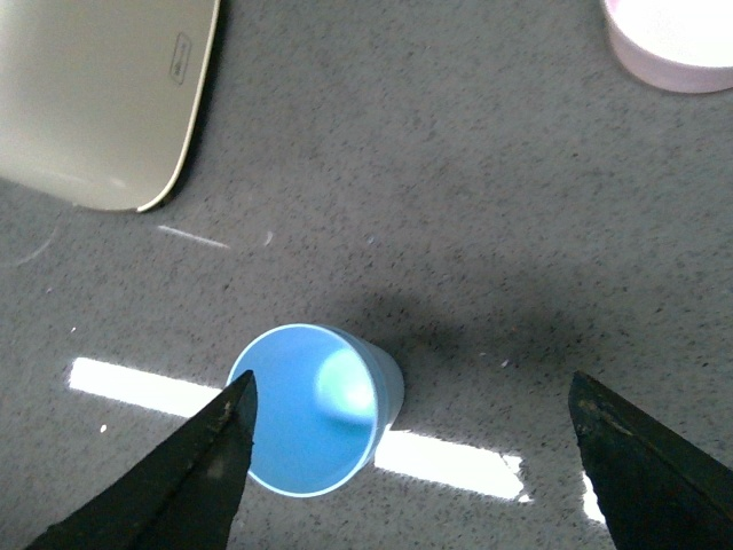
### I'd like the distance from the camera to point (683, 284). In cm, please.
25.4 cm

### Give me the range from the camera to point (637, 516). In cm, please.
7.9 cm

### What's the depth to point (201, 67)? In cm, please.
38.4 cm

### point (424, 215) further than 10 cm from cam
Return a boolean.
true

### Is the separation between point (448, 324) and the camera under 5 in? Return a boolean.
false

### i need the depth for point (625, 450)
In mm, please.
81 mm

